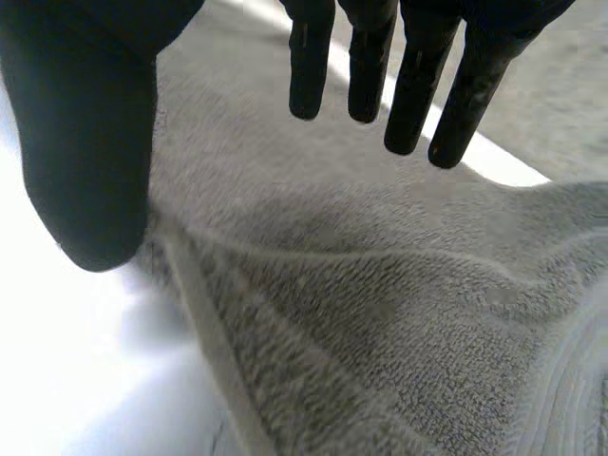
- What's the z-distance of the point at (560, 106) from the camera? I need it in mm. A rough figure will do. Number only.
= 523
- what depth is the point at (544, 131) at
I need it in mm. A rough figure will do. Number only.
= 542
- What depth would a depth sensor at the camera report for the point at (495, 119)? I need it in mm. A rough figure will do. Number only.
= 582
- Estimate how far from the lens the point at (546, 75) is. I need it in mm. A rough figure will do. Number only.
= 526
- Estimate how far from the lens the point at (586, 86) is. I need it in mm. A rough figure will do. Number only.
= 499
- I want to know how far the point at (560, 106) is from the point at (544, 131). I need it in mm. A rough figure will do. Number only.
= 37
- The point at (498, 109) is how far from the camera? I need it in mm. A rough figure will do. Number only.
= 577
